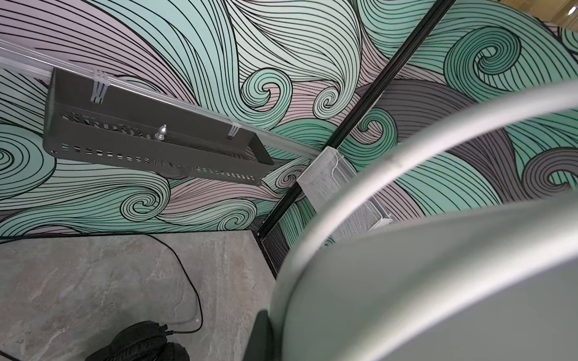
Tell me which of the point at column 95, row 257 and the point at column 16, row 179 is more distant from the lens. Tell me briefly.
The point at column 95, row 257, I'd say.

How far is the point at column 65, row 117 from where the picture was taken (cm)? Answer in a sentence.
It's 33.3 centimetres away.

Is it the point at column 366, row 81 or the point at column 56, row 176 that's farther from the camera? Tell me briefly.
the point at column 366, row 81

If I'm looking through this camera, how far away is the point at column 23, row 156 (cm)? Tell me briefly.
Looks like 48.0 centimetres.

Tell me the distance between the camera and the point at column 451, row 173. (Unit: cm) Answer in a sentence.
I'd estimate 70.3 centimetres.

